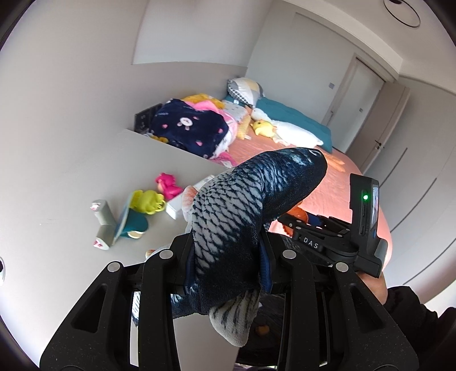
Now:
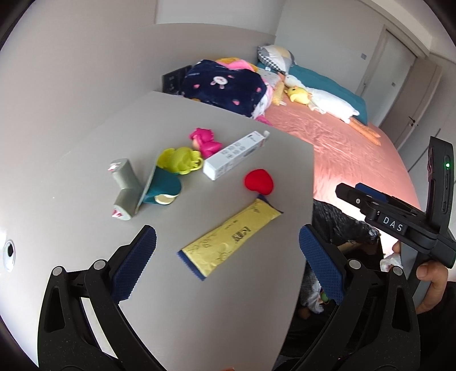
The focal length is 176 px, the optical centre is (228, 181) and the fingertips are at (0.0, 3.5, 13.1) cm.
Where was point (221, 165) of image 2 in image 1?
[181, 207]
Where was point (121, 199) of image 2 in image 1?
[101, 233]
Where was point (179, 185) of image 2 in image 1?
[147, 223]
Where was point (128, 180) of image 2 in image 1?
[106, 218]
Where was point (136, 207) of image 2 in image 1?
[113, 240]
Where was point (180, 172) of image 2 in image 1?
[147, 212]
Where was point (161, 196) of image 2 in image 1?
[132, 232]
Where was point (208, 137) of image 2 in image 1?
[170, 182]
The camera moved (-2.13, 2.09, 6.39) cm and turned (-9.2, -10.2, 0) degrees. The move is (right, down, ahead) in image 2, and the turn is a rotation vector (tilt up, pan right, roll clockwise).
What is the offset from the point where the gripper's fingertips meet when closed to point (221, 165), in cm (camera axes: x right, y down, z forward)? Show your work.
In image 1: (181, 207)
Lens distortion: too large to triangulate
Estimated depth ≈ 27.2 cm
Right of the camera = (x - centre x) * depth / focal length = (221 - 228) * 27.2 / 176 = -1.1 cm
Down from the camera = (y - centre y) * depth / focal length = (165 - 181) * 27.2 / 176 = -2.5 cm
Offset = (right, down, depth) - fingertips = (-1.1, -2.5, 27.2) - (0.0, 3.5, 13.1) = (-1.1, -6.0, 14.1) cm
Between the fingers? no
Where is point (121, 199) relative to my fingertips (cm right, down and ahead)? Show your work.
In image 1: (101, 233)
Lens distortion: too large to triangulate
Estimated depth ≈ 19.1 cm
Right of the camera ≈ -13.6 cm
Down from the camera ≈ 2.3 cm
Offset = (right, down, depth) - fingertips = (-13.6, 2.3, 19.1) - (0.0, 3.5, 13.1) = (-13.6, -1.2, 6.0) cm
Between the fingers? no
